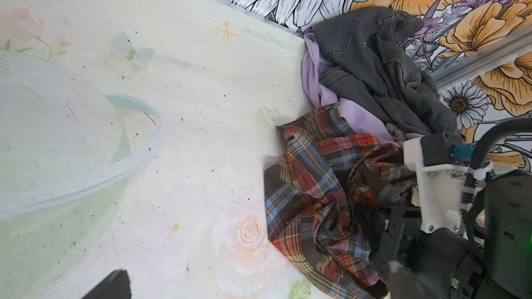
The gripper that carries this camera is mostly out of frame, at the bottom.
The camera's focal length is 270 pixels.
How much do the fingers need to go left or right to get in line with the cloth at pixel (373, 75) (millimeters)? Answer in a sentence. I need to move sideways to line up with the cloth at pixel (373, 75), and the move is 195 mm right.
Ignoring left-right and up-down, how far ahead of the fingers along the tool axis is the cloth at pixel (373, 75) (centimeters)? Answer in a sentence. Measured along the approach axis, the fingertips are short of the cloth at pixel (373, 75) by 38.3 cm.
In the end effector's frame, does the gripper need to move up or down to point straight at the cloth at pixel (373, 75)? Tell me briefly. Move down.
